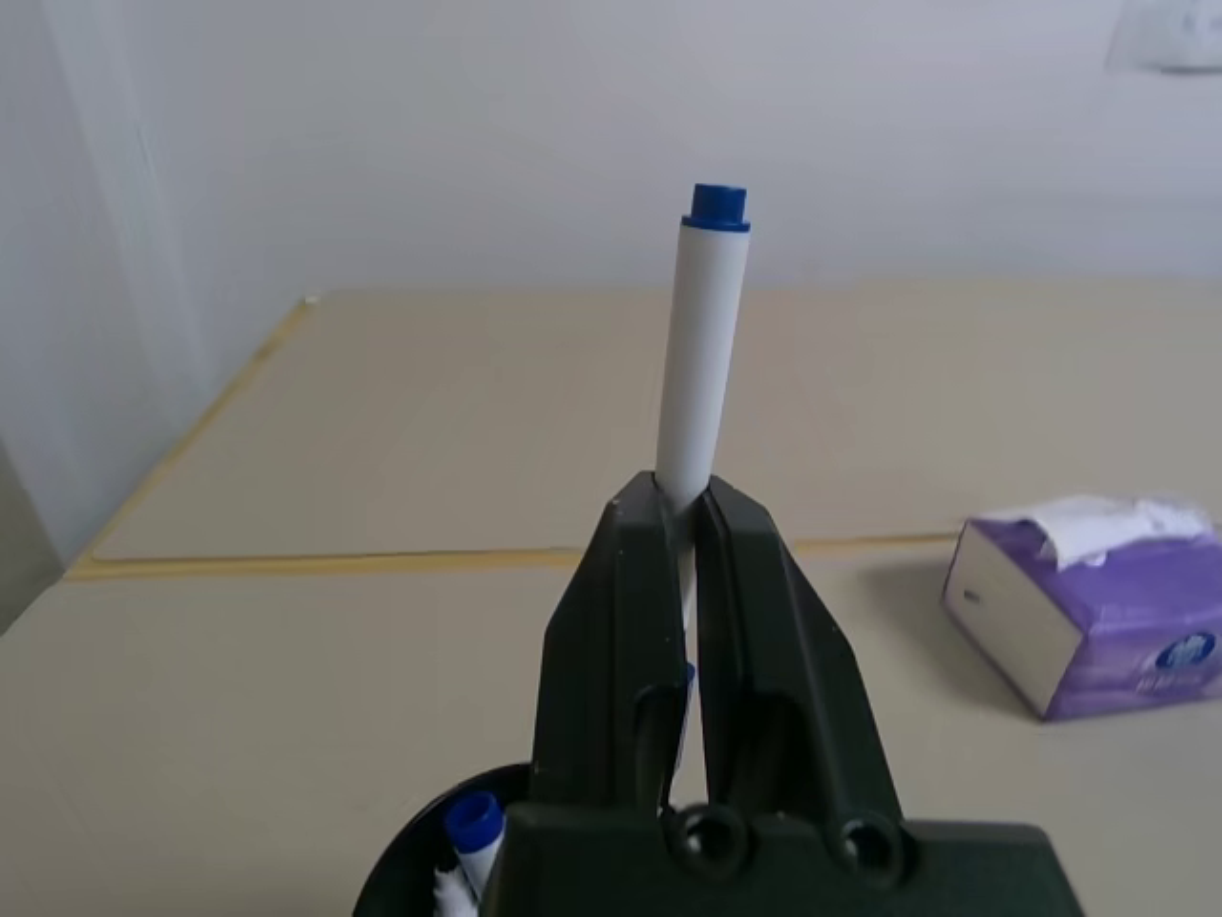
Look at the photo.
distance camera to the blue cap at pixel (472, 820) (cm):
18
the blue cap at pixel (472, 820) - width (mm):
12
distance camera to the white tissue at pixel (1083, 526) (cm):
36
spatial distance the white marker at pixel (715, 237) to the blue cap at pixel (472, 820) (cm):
14
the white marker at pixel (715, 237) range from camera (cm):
11
